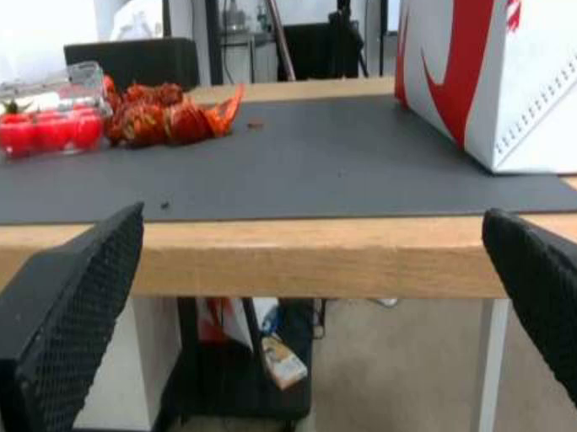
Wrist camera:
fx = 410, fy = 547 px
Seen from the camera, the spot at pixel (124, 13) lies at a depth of 0.793 m.
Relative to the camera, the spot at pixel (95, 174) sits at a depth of 0.318 m.
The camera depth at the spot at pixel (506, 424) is 1.144 m.
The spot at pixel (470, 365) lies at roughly 1.385 m from the camera.
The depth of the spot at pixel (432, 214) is 0.211 m.
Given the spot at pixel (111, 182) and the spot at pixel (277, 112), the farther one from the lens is the spot at pixel (277, 112).
